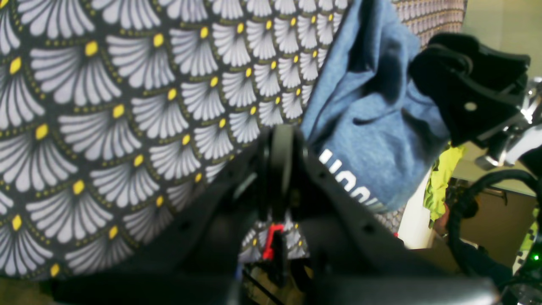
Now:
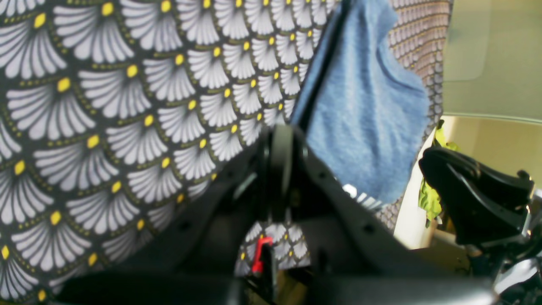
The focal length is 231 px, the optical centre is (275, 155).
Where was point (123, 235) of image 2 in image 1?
[142, 210]
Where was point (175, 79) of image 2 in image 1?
[199, 53]
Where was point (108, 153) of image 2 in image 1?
[132, 125]
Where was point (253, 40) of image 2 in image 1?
[275, 20]
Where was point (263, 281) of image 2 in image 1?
[273, 268]
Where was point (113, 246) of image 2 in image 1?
[133, 221]
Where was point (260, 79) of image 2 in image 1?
[280, 61]
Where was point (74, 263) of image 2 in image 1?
[94, 235]
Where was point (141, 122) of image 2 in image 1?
[164, 95]
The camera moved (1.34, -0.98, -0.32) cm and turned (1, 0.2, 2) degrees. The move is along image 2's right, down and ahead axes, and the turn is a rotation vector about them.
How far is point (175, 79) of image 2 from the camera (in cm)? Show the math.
Same point in image 1: (199, 53)
Lens distortion: small
Corrected for the turn = (199, 53) rotated by (-1, -0.2, -2) degrees = (195, 60)
Shift in x = 195 - 175 = 20 px
Pixels from centre = 195 - 275 = -80 px
Depth = (focal length * move right - pixels from centre * move ahead) / shift = (231 * 1.34 - (-80) * (-0.32)) / 20 = (309.54 - 25.6) / 20 = 283.94 / 20 = 14.2 cm
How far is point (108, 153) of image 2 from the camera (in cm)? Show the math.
Same point in image 1: (132, 125)
Lens distortion: small
Corrected for the turn = (132, 125) rotated by (-1, -0.2, -2) degrees = (130, 134)
Shift in x = 130 - 108 = 22 px
Pixels from centre = 130 - 275 = -145 px
Depth = (focal length * move right - pixels from centre * move ahead) / shift = (231 * 1.34 - (-145) * (-0.32)) / 22 = (309.54 - 46.4) / 22 = 263.14 / 22 = 12.0 cm
